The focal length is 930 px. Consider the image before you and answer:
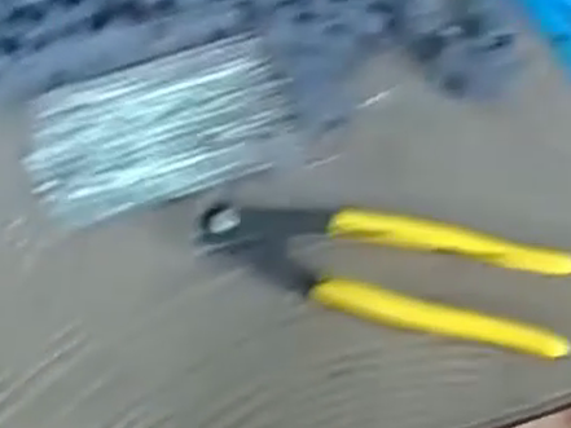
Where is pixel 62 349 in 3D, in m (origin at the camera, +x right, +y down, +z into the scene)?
(-0.096, 0.058, 0.406)

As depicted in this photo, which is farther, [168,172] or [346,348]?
[168,172]

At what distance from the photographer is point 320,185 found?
1.408ft

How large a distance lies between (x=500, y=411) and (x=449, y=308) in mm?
48

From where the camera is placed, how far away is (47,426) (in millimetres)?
388

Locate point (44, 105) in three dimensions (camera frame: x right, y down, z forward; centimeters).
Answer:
(-11.8, -5.3, 46.2)

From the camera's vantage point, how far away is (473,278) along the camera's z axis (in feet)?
1.314

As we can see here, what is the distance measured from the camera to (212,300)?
0.407m

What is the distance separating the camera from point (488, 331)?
391 mm

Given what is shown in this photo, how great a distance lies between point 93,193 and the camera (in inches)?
17.27

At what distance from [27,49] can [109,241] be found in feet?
0.374

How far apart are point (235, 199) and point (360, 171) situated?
0.060 m

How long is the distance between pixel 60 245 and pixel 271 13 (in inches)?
6.05

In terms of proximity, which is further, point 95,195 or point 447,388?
point 95,195

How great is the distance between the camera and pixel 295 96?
17.69 inches

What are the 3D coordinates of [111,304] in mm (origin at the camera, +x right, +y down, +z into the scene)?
(-76, 40, 412)

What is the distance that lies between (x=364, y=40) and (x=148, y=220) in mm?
139

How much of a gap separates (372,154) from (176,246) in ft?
0.329

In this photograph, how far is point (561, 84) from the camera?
44.7cm

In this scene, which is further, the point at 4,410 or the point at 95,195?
the point at 95,195

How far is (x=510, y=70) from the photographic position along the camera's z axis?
45.1 centimetres
